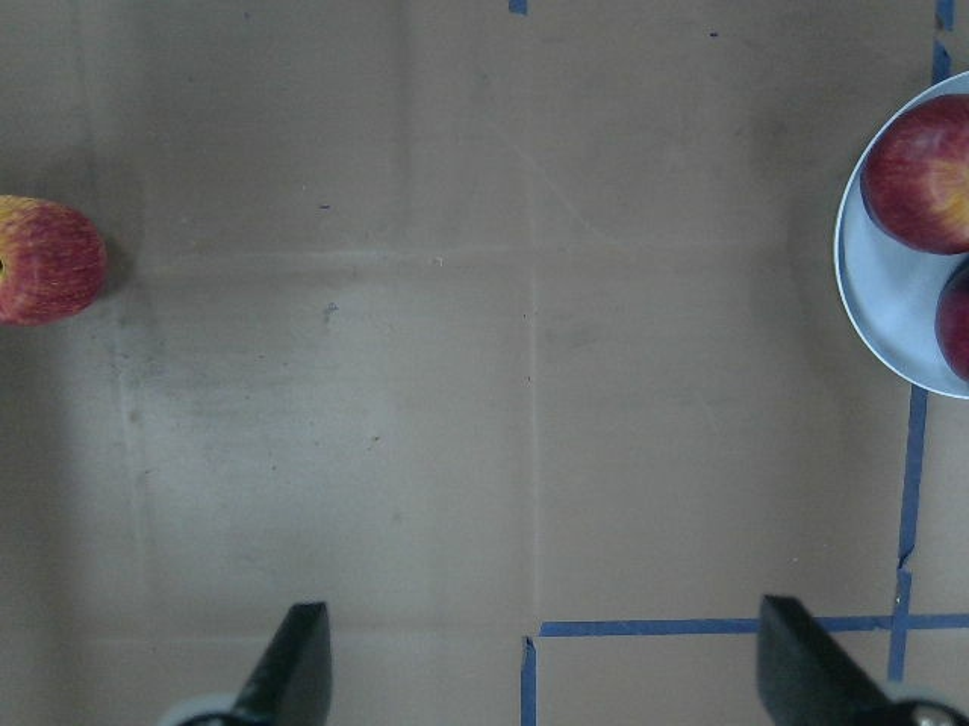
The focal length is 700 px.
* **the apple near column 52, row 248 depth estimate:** 0.363 m
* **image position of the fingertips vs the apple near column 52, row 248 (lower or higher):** Lower
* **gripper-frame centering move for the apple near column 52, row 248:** Left 0.238 m / up 0.094 m
